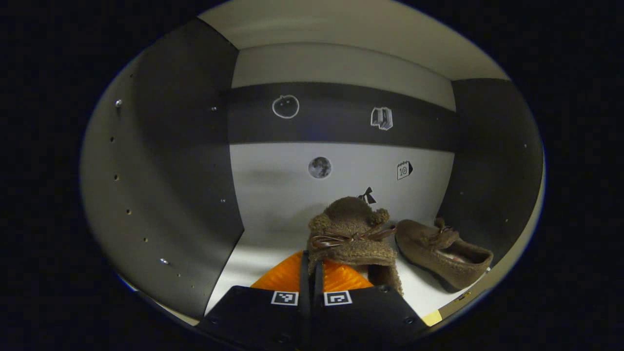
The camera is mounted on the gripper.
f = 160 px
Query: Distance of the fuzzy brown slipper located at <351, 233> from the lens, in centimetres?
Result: Around 13.0 centimetres.
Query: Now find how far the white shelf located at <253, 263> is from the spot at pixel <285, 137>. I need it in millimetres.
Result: Around 250 millimetres.
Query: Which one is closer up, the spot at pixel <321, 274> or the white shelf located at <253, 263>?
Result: The spot at pixel <321, 274>.
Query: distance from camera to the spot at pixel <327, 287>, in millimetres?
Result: Around 74 millimetres.
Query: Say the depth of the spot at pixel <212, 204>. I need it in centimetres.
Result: Around 19.5 centimetres.
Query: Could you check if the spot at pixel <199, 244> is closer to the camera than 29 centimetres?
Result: Yes.
